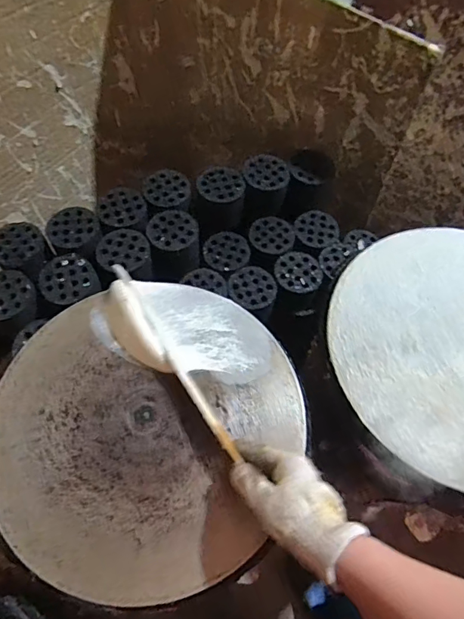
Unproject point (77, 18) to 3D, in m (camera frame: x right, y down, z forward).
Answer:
(-0.344, -0.648, 1.004)

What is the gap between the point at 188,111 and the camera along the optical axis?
128.1 centimetres

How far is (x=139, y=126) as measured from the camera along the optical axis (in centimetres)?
133.4

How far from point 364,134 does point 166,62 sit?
562 millimetres

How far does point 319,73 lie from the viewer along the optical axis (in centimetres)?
92.7

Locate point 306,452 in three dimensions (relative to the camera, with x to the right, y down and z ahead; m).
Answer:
(0.090, 0.174, 0.549)

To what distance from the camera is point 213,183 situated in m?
0.943

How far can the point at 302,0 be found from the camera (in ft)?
2.723

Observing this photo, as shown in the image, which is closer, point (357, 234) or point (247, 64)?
point (247, 64)

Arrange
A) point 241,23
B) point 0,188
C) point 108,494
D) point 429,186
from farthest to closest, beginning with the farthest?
1. point 429,186
2. point 0,188
3. point 241,23
4. point 108,494

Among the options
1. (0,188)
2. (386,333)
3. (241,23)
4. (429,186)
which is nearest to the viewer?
(386,333)

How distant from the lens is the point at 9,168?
1.109 meters

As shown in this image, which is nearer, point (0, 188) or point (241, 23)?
point (241, 23)

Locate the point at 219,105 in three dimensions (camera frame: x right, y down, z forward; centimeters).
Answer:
(-3.2, -53.1, 117.3)

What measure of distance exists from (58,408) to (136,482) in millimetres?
135

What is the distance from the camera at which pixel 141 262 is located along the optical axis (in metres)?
0.852

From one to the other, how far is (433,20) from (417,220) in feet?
1.719

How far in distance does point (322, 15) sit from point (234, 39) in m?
0.237

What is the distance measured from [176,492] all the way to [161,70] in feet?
3.574

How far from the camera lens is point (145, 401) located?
0.559 meters

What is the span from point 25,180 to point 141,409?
2.842 ft

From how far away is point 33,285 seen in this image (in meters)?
0.821

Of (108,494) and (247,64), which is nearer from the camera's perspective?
(108,494)
